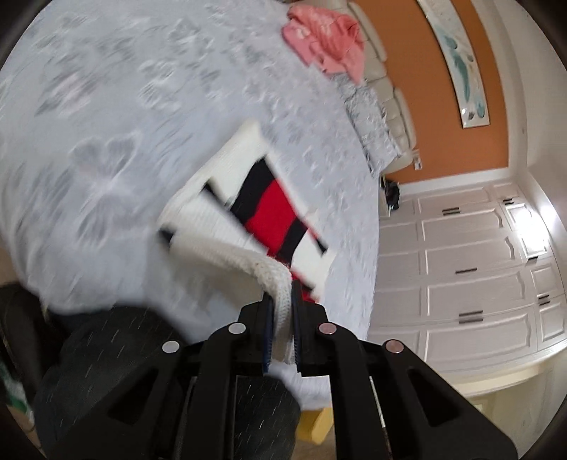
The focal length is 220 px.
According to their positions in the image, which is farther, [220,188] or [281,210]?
[281,210]

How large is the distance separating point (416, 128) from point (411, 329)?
187.0 centimetres

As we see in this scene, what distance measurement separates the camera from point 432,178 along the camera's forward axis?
2090 mm

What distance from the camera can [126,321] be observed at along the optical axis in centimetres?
18.8

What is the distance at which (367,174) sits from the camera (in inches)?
56.71

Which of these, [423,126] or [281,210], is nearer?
[281,210]

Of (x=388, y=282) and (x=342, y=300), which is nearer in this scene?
(x=342, y=300)

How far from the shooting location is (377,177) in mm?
1678

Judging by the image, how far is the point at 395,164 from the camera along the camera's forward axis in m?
1.85

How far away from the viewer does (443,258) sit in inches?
62.16

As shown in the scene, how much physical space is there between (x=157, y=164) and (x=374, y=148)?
1.57 meters

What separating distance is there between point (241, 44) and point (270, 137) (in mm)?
321

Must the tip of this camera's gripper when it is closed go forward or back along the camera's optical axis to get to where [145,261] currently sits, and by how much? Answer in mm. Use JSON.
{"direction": "forward", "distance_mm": 105}

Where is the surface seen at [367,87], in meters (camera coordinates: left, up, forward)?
(-0.650, 1.091, 1.311)

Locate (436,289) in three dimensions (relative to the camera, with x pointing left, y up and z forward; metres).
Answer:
(-1.284, -0.496, 1.435)

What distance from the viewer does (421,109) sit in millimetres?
1546

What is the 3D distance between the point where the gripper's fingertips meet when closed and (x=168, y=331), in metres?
0.20

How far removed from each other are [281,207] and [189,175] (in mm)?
208

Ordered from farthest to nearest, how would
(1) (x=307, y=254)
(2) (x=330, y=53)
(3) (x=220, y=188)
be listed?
(2) (x=330, y=53) > (1) (x=307, y=254) > (3) (x=220, y=188)

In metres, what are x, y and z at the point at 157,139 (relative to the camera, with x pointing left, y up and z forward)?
(0.183, 0.133, 0.264)

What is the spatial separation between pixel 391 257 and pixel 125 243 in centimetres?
214.2

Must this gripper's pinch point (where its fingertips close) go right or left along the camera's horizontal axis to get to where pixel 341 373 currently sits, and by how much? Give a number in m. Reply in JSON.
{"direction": "right", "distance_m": 0.019}

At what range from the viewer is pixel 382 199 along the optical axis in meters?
2.15

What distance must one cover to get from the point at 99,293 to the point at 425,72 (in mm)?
2382

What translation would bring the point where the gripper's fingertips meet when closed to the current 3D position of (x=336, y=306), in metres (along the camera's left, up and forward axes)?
(-0.181, -0.220, 0.553)

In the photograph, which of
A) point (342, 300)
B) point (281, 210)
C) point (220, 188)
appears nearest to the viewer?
point (220, 188)

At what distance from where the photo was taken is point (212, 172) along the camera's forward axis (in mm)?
319
